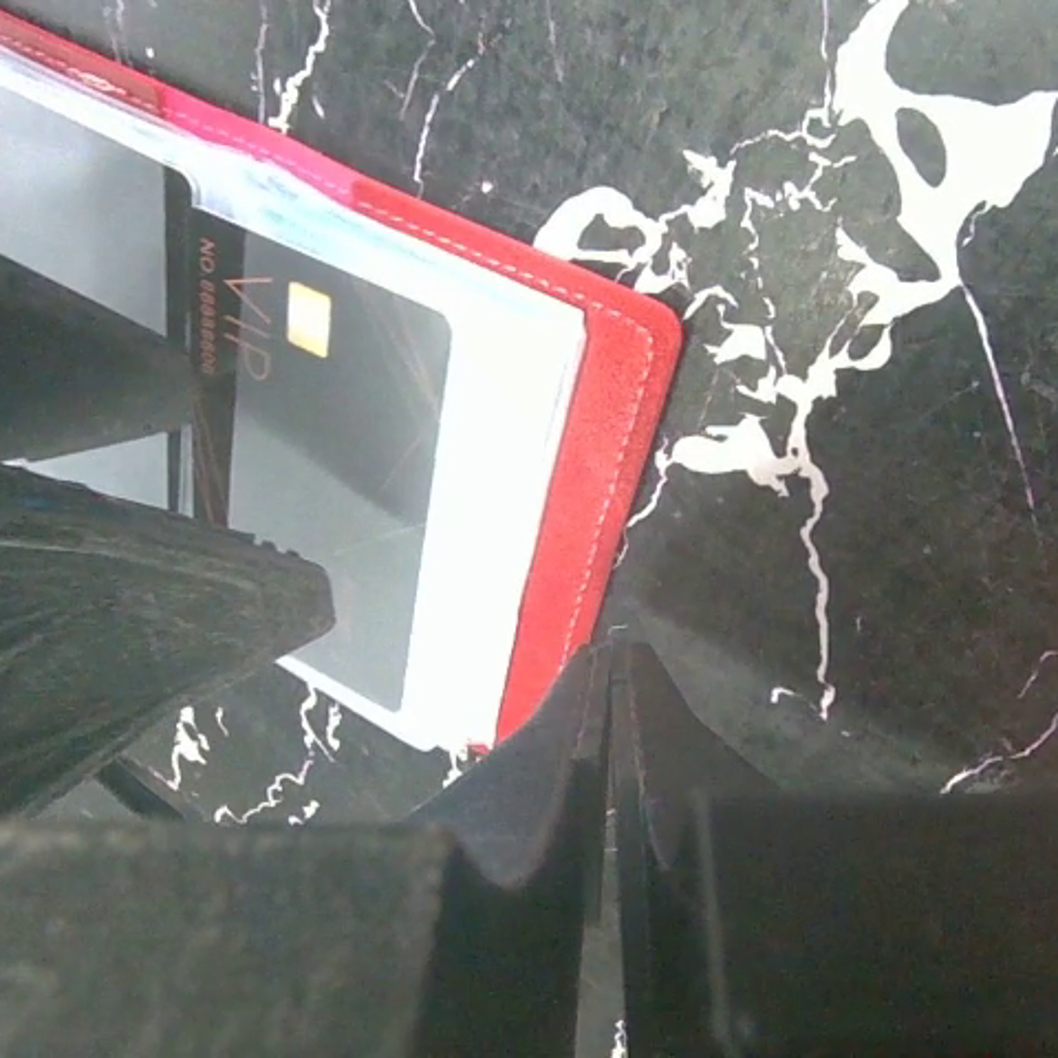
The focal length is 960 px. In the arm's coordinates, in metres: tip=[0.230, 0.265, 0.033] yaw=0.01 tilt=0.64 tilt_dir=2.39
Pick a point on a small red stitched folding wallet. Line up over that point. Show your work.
Small red stitched folding wallet: at (437, 373)
Spot straight below the gripper: (662, 607)
Offset right in the picture ≈ -0.038 m
Offset up in the picture ≈ 0.038 m
Picture right, in the arm's axes = (cos(yaw), sin(yaw)) = (cos(0.01), sin(0.01)) = (1.000, 0.010)
Picture up, in the arm's axes = (-sin(yaw), cos(yaw)) = (-0.010, 1.000)
Move = offset right * picture right + offset up * picture up = -0.038 * (1.000, 0.010) + 0.038 * (-0.010, 1.000) = (-0.038, 0.038) m
New position = tip + move = (0.230, 0.265) + (-0.038, 0.038) = (0.192, 0.303) m
Length of the move = sqrt((-0.038)^2 + 0.038^2) = 0.054 m
Lined up to begin with (within 0.02 m)? 0.054 >= 0.02, so no
